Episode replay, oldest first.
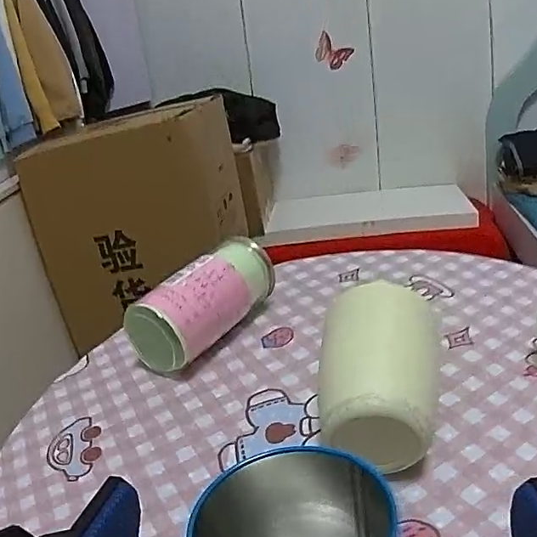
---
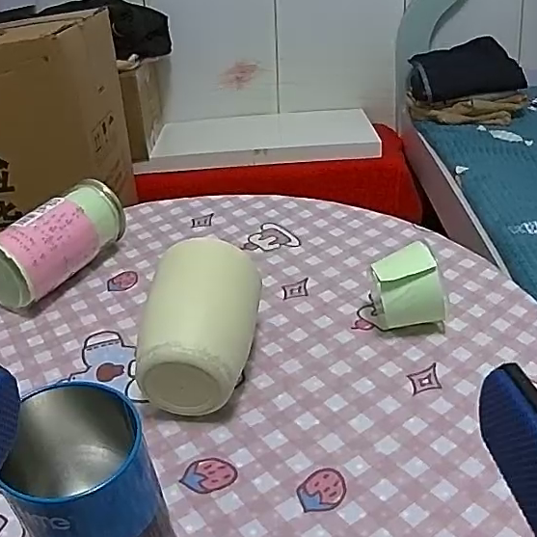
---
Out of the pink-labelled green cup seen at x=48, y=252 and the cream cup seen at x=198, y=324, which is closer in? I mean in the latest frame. cream cup
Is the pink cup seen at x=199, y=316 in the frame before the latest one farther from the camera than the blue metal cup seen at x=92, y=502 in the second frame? Yes.
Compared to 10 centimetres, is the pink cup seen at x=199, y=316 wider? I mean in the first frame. No.
